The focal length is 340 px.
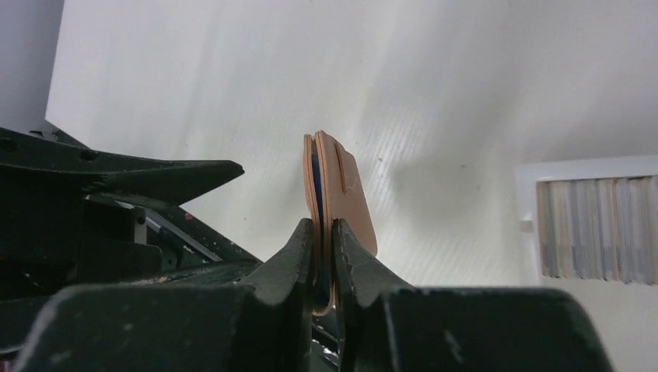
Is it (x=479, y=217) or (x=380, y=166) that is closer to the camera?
(x=479, y=217)

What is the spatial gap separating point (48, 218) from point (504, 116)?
0.990 feet

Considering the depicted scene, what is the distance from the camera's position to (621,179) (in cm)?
17.1

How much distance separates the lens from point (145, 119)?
0.438m

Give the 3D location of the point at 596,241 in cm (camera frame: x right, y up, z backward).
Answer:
(14.2, -3.0, -17.7)

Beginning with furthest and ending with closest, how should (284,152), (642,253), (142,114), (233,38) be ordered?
(142,114)
(233,38)
(284,152)
(642,253)

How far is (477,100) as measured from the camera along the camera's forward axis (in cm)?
26.5

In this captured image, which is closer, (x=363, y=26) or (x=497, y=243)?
(x=497, y=243)

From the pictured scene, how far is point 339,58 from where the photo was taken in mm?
315

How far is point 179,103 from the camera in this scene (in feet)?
1.343

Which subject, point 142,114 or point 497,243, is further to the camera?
point 142,114

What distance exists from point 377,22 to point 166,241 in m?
0.356

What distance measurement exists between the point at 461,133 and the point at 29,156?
0.278m

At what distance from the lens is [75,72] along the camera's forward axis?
50.5 centimetres

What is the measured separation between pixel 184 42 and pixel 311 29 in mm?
175

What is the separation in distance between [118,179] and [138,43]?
0.341 m

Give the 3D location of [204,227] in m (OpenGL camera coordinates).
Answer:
(-0.149, -0.050, -0.402)

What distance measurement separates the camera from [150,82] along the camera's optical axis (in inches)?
16.98

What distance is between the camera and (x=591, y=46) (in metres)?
0.231

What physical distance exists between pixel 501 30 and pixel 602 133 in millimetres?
103

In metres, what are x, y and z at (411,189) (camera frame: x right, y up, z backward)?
(0.071, -0.003, -0.290)

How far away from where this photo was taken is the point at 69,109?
51.6 cm

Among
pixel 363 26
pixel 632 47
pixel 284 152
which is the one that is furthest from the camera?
pixel 284 152
